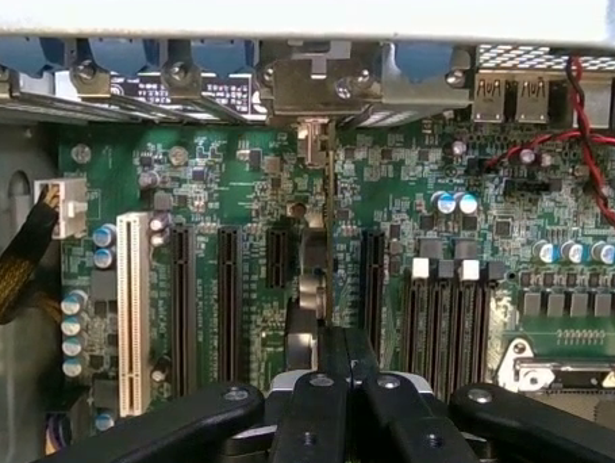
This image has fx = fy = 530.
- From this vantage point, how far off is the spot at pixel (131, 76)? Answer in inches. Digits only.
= 4.3
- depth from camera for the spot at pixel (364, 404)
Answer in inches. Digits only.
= 4.5
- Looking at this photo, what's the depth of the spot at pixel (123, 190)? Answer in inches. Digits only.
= 9.0
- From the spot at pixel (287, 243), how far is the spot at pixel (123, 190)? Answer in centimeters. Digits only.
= 7.4
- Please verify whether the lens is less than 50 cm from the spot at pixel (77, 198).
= yes
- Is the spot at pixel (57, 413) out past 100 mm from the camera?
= yes
